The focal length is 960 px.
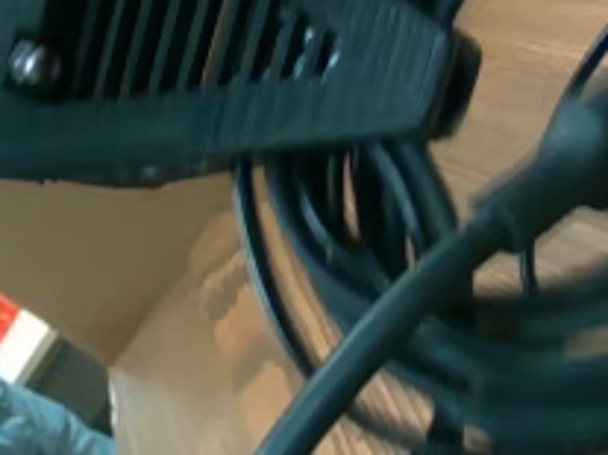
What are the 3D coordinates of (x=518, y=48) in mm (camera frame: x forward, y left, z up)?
(563, -122, 103)

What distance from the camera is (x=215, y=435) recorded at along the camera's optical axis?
2.044 ft

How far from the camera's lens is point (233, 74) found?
0.450ft

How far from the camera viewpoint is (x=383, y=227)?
0.463ft

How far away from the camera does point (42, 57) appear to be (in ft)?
0.465

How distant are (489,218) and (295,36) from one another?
0.131ft

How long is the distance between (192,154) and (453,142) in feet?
1.447

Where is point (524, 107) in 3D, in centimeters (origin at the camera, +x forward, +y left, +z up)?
(51.4, -11.4, 6.3)

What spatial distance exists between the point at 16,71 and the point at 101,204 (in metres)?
0.784

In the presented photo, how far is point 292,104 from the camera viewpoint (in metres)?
0.134

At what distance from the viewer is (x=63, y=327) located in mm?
948

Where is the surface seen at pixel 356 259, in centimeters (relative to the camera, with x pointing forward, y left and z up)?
(14.0, -0.7, -0.5)

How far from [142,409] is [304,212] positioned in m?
0.682

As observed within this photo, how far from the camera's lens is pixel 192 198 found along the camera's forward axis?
925 millimetres

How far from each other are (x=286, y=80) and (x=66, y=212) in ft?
2.649

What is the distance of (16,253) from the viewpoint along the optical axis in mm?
914

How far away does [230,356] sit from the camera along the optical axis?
681 millimetres
